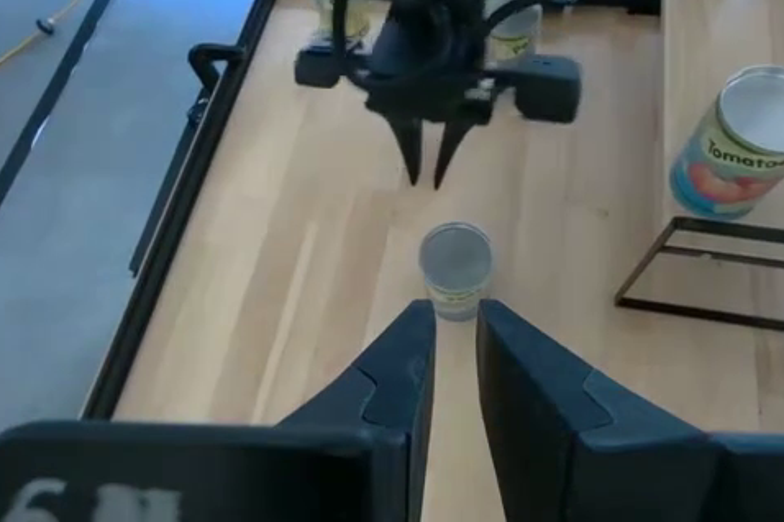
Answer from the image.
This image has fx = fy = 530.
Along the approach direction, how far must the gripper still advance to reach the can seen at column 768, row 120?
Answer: Roughly 0.244 meters ahead of the tips.
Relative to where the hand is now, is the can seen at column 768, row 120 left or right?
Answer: For the can seen at column 768, row 120, it's right.
